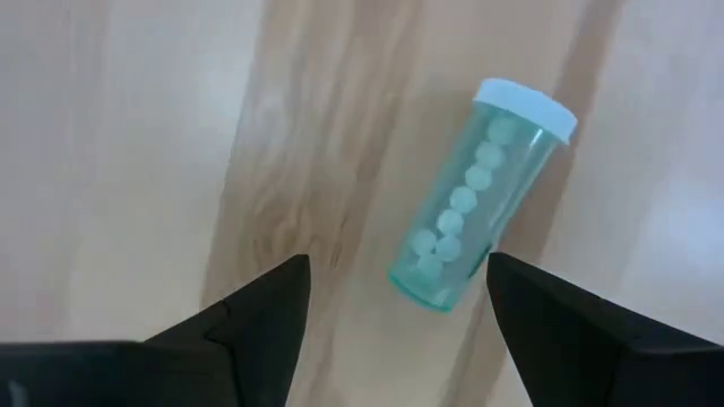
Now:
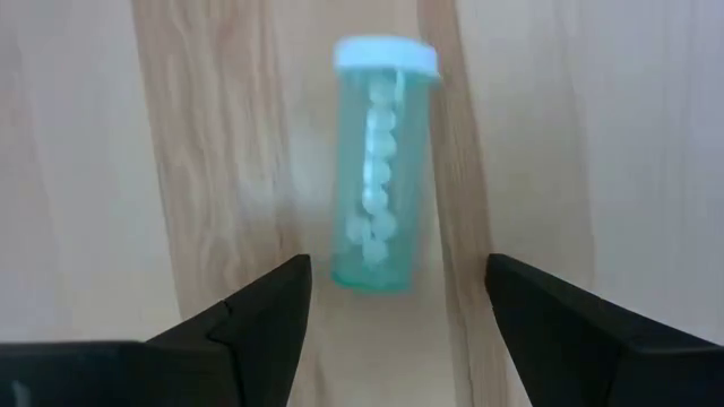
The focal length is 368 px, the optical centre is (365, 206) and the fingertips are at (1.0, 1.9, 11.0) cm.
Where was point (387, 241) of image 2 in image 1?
[444, 263]
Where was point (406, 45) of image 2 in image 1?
[548, 102]
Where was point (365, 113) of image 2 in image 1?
[477, 143]
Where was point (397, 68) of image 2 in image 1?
[530, 122]
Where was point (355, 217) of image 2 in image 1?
[425, 230]
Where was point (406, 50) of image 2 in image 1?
[547, 107]
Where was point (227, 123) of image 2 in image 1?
[338, 89]
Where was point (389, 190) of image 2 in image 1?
[467, 219]
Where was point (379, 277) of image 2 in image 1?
[427, 290]
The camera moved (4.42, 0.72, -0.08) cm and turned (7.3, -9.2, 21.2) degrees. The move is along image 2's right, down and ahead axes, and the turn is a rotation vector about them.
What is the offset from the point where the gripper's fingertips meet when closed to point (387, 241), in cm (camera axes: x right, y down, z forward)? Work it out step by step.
In image 1: (444, 263)
Lens distortion: small
Without the rotation = (444, 263) rotated by (-7.3, 9.2, -21.2) degrees = (536, 269)
Disparity in x = 536 - 387 = 149 px
Pixels from centre = 536 - 365 = 171 px
Depth = (focal length * move right - pixels from centre * move ahead) / disparity = (368 * 4.42 - 171 * (-0.08)) / 149 = (1626.56 - (-13.68)) / 149 = 1640.24 / 149 = 11.0 cm
Right of the camera = (x - centre x) * depth / focal length = (387 - 365) * 11.0 / 368 = 0.7 cm
Down from the camera = (y - centre y) * depth / focal length = (241 - 206) * 11.0 / 368 = 1.0 cm
Offset = (right, down, depth) - fingertips = (0.7, 1.0, 11.0) - (1.0, 1.9, 11.0) = (-0.3, -0.9, 0.0) cm
If I closed now, would that point be between the fingertips? yes
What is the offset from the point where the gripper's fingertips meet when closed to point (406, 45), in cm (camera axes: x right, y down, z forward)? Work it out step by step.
In image 1: (548, 102)
Lens distortion: small
Without the rotation = (548, 102) rotated by (-7.3, 9.2, -21.2) degrees = (572, 71)
Disparity in x = 572 - 406 = 166 px
Pixels from centre = 572 - 365 = 207 px
Depth = (focal length * move right - pixels from centre * move ahead) / disparity = (368 * 4.42 - 207 * (-0.08)) / 166 = (1626.56 - (-16.56)) / 166 = 1643.12 / 166 = 9.9 cm
Right of the camera = (x - centre x) * depth / focal length = (406 - 365) * 9.9 / 368 = 1.1 cm
Down from the camera = (y - centre y) * depth / focal length = (45 - 206) * 9.9 / 368 = -4.3 cm
Offset = (right, down, depth) - fingertips = (1.1, -4.3, 9.9) - (1.0, 1.9, 11.0) = (0.1, -6.2, -1.1) cm
If I closed now, would that point be between the fingertips? no
